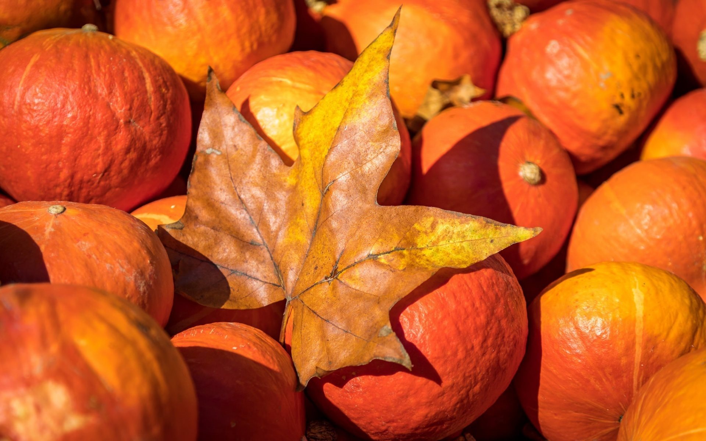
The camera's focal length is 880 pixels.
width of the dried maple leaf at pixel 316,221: 0.267 meters
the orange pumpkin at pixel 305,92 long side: 0.160 meters
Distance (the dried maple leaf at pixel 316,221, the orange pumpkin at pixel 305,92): 0.149 meters
